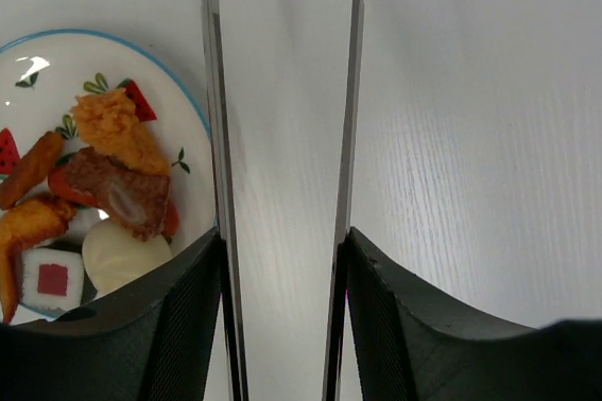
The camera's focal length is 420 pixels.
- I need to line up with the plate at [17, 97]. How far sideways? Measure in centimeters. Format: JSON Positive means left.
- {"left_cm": 19.2}
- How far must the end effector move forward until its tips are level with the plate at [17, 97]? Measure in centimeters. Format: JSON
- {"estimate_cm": 15.3}
